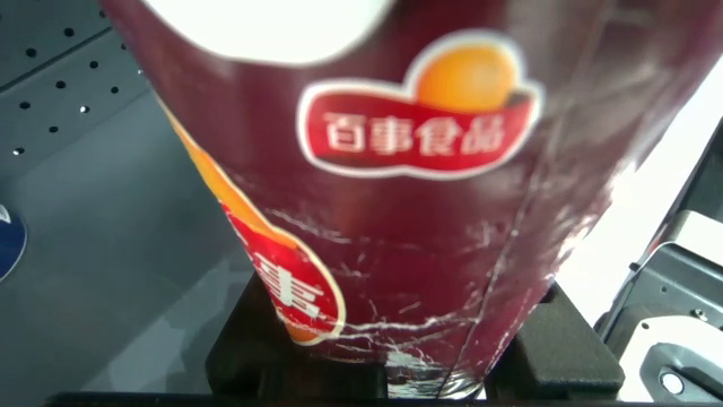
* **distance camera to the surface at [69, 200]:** 10.1 inches
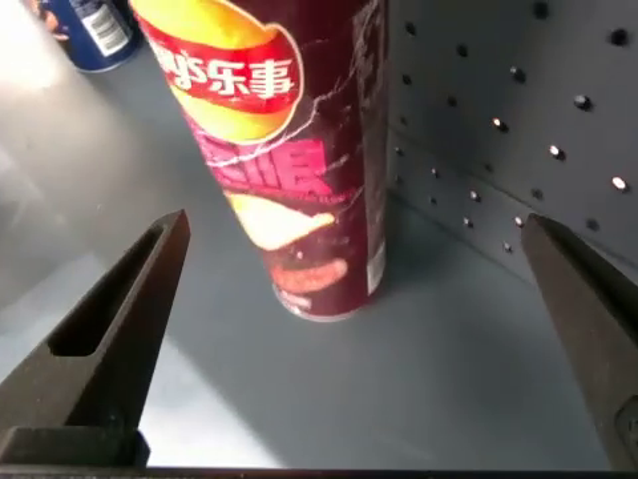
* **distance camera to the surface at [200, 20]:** 3.8 inches
